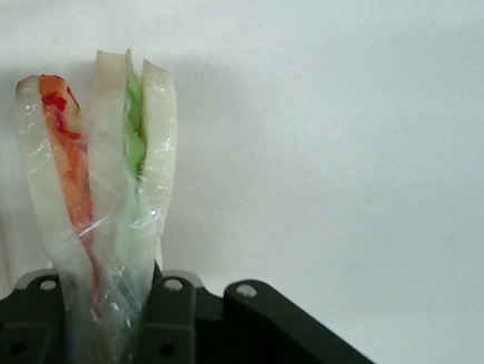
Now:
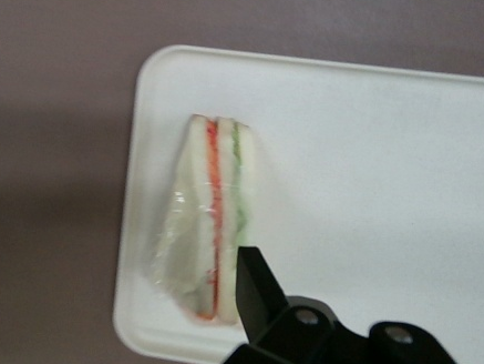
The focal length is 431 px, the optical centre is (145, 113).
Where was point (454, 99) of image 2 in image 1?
out of view
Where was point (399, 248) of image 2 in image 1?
[443, 217]
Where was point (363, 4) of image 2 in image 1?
out of view
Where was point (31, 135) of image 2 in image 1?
out of view
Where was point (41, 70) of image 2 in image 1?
out of view
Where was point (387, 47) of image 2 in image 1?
out of view
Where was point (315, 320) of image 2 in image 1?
on the gripper
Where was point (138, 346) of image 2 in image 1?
out of view
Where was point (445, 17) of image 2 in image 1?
out of view
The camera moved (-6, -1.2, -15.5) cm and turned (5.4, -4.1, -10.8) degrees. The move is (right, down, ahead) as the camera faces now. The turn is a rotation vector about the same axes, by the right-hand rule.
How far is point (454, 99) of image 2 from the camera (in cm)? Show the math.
In image 1: out of view, so can't triangulate
Estimated depth ≈ 32.6 cm
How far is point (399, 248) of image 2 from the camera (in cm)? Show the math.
In image 1: (443, 217)
Lens distortion: small
With the camera's turn undone = (443, 217) rotated by (-5.4, 4.1, 10.8) degrees = (471, 331)
Disparity in y = 331 − 248 = 83 px
Pixels from centre = 331 − 113 = 218 px
Depth = (focal length × move down − pixels from centre × move ahead) ÷ disparity = (431 × (-1.2) − 218 × (-15.5)) ÷ 83 = (-517.2 − (-3379)) ÷ 83 = 2861.8 ÷ 83 = 34.5 cm
